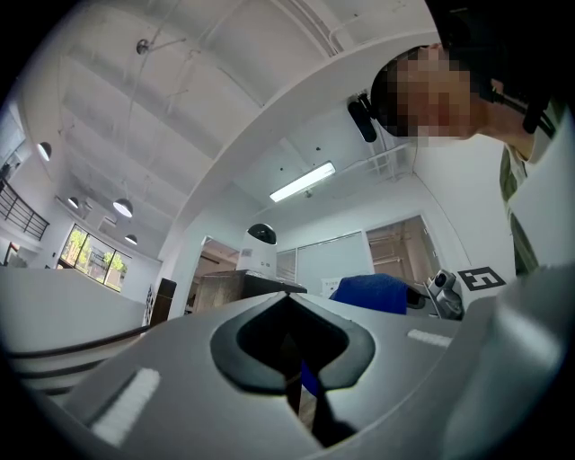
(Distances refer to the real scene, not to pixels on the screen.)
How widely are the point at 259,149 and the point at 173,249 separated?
3.204 metres

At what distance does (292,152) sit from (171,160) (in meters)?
2.368

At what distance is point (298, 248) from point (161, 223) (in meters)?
3.673

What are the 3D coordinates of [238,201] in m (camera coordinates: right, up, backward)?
(-1.262, 0.699, -3.299)

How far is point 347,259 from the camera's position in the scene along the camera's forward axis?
6.837 feet

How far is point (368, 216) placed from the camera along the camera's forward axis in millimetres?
2210

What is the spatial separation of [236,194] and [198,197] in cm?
205.4

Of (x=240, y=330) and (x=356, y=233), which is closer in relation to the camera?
(x=240, y=330)

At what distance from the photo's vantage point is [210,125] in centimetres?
167.6

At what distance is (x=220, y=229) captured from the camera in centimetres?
290.6

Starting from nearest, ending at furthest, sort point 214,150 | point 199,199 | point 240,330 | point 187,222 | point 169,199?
point 240,330 < point 199,199 < point 187,222 < point 214,150 < point 169,199

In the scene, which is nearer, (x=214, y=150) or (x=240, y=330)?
(x=240, y=330)

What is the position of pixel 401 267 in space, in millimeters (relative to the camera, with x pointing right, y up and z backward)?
(2976, -1009, -2902)

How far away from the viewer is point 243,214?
335.9 centimetres

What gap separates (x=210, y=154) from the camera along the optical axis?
212.7 centimetres

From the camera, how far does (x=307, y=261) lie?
2.522 meters

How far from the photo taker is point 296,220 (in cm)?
318.2
